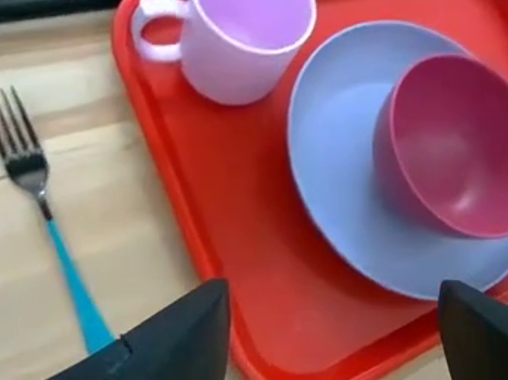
Prompt: Suppose I rotate this shot 90° clockwise to make it portrait. Will the pale pink plastic mug seen at (x=246, y=14) sit lower or higher in the frame than the blue-handled fork seen at (x=8, y=119)?
Response: lower

Prompt: Holding the pale pink plastic mug seen at (x=246, y=14) still, which way must the gripper be shifted, right or left as the camera sees it, to end up at the pale pink plastic mug seen at (x=246, y=14)?
Response: left

Prompt: Rejecting the object shown lower in the frame, which of the pale pink plastic mug seen at (x=246, y=14) or the blue-handled fork seen at (x=8, y=119) would be chosen?
Response: the pale pink plastic mug

